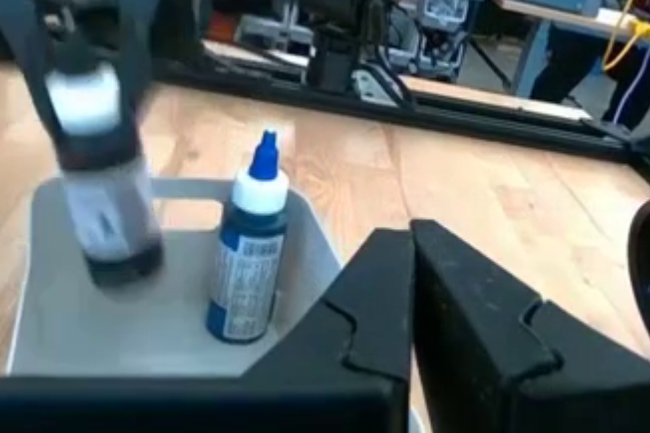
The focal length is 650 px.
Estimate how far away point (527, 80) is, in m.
2.683
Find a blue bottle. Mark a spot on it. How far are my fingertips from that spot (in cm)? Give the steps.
Where the fingertips would meet: at (409, 247), depth ≈ 10.9 cm
Blue bottle: at (248, 244), depth ≈ 31.4 cm
Forward = object depth - fingertip depth = 31.4 - 10.9 = 20.5 cm
Right of the fingertips ≈ -5.8 cm
Down from the fingertips ≈ 3.4 cm
Straight-line distance = √(forward² + right² + down²) = √(20.5² + (-5.8)² + 3.4²) = 21.6 cm
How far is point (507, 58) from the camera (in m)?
3.211
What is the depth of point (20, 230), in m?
0.407
